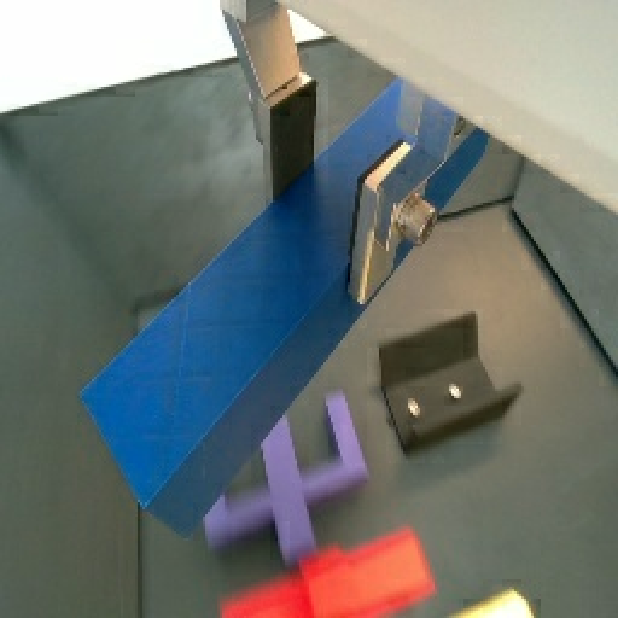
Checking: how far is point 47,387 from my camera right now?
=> Along the camera's viewing axis, point 47,387 is 14.0 inches out.
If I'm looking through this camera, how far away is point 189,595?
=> Along the camera's viewing axis, point 189,595 is 13.5 inches out.
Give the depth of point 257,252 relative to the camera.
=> By my estimate, point 257,252 is 5.7 inches from the camera.
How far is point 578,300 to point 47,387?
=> From point 578,300 to point 47,387 it is 23.9 inches.
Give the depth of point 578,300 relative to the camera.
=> Along the camera's viewing axis, point 578,300 is 18.6 inches out.
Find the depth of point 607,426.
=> The range from the camera to point 607,426 is 16.0 inches.
